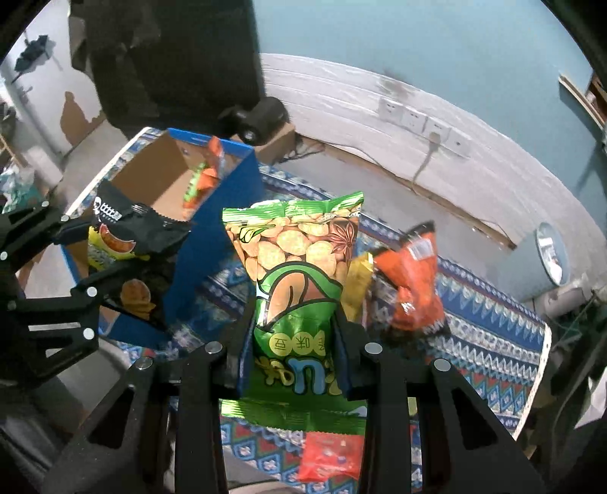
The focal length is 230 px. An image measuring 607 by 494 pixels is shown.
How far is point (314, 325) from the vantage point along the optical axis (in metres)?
0.093

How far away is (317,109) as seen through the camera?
2.661 feet

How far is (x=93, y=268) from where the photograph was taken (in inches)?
5.03

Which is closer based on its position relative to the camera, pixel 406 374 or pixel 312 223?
pixel 406 374

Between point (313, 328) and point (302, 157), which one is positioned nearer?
point (313, 328)

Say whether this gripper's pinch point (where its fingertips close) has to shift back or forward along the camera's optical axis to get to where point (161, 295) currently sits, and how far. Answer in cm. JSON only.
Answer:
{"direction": "forward", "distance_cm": 3.4}

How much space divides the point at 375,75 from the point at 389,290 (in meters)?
0.668

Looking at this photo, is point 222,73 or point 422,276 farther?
point 222,73

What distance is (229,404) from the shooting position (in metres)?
0.088

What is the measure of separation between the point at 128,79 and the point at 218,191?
23.07 inches

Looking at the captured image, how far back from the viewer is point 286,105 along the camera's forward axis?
2.876ft

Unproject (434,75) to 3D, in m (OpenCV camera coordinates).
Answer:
(0.410, -0.495, 0.451)

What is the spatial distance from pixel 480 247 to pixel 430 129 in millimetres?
504

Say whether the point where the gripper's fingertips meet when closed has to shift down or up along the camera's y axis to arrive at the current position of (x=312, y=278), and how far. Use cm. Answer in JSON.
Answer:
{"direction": "up", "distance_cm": 2.3}

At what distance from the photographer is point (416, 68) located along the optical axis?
1.540 feet

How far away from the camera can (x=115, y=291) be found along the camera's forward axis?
12.0 cm

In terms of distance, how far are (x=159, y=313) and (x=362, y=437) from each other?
0.261 m

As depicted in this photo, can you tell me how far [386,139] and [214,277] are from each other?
76.4 centimetres

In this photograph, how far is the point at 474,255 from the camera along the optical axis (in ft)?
2.330

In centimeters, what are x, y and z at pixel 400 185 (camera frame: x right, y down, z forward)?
(43.2, -24.4, 85.7)

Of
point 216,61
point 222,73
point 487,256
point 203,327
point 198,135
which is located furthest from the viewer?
point 487,256

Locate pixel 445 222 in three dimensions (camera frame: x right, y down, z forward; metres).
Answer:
(0.592, -0.091, 0.775)

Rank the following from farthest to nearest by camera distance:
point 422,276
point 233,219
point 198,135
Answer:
point 198,135 → point 422,276 → point 233,219

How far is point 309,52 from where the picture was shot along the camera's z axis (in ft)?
1.997

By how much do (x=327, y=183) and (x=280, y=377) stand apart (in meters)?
0.868

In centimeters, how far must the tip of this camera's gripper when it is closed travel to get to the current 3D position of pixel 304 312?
3.7

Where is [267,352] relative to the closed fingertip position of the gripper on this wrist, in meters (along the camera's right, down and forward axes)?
(-0.012, 0.008, -0.038)
